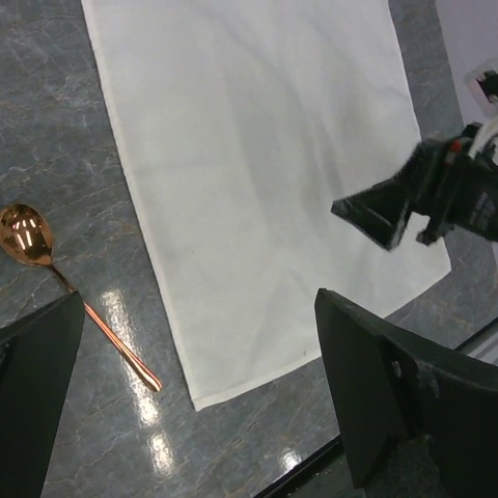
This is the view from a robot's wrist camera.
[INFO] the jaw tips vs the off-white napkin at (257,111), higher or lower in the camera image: lower
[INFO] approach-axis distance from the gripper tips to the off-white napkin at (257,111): 34 centimeters
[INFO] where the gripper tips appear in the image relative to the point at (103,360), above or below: above
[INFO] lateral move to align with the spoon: 14 centimeters left
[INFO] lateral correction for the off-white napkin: 7 centimeters right
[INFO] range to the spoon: 31 centimeters
